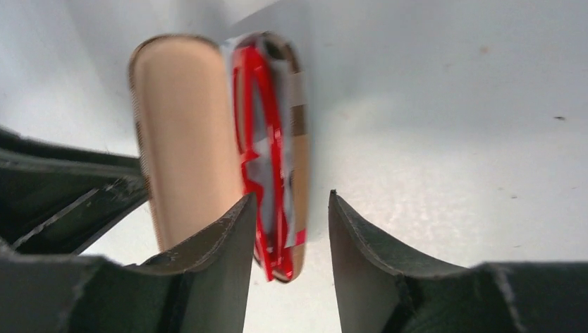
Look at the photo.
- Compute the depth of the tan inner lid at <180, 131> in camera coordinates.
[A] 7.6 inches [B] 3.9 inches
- A
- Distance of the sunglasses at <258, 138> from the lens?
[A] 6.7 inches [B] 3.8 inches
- A
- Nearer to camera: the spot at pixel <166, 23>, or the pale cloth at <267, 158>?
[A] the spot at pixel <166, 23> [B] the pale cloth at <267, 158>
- B
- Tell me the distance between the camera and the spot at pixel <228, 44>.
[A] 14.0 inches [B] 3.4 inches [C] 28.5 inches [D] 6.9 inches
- D
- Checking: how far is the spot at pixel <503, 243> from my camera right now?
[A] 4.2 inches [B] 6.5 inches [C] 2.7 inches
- B
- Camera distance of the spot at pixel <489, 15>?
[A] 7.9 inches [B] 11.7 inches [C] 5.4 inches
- C
